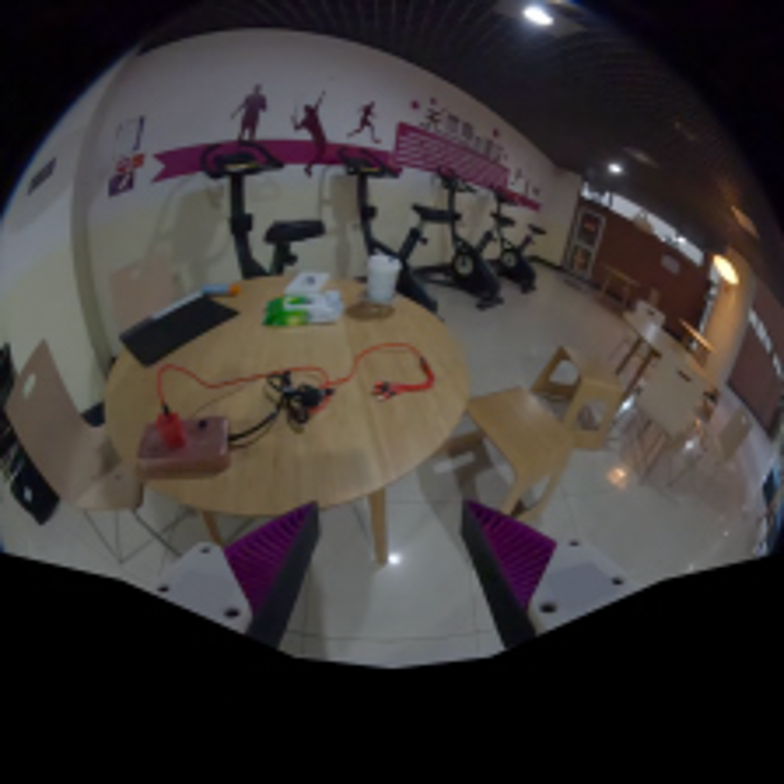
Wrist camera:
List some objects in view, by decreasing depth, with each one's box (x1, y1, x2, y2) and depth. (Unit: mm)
- exercise bike: [490, 189, 546, 294], 4090 mm
- exercise bike: [416, 168, 504, 308], 3244 mm
- exercise bike: [340, 147, 458, 315], 1921 mm
- wooden chair: [532, 346, 623, 452], 1411 mm
- exercise bike: [200, 140, 326, 280], 1266 mm
- wooden chair: [441, 388, 574, 522], 1051 mm
- white cup: [368, 256, 402, 304], 757 mm
- black laptop: [119, 294, 238, 368], 639 mm
- black cable: [228, 371, 332, 444], 508 mm
- pink power bank: [136, 416, 231, 480], 365 mm

